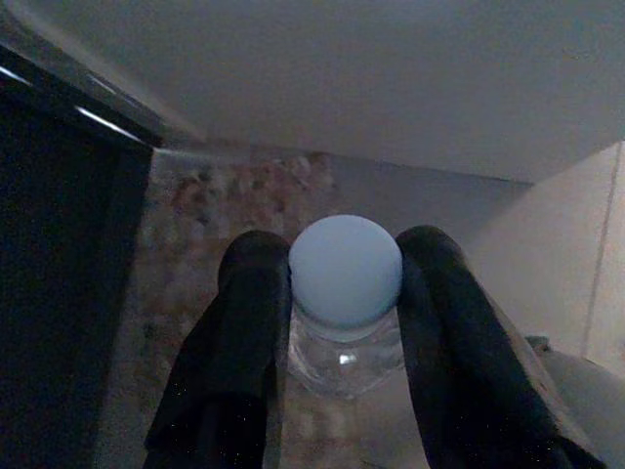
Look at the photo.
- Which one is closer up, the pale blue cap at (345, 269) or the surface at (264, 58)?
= pale blue cap at (345, 269)
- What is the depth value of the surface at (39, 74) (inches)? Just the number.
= 18.3
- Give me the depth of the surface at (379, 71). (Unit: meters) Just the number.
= 0.338
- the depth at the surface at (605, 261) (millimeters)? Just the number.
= 593
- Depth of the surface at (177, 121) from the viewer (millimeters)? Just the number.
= 615
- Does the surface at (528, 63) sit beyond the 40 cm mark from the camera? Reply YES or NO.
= NO
